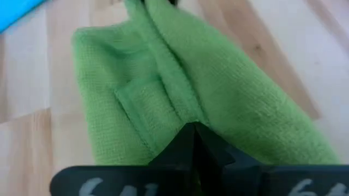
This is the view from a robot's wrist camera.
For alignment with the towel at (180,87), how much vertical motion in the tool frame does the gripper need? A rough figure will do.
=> up: 25 millimetres
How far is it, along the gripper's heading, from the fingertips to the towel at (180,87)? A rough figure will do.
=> about 12 millimetres
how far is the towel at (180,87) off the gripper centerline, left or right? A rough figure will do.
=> left: 7 millimetres
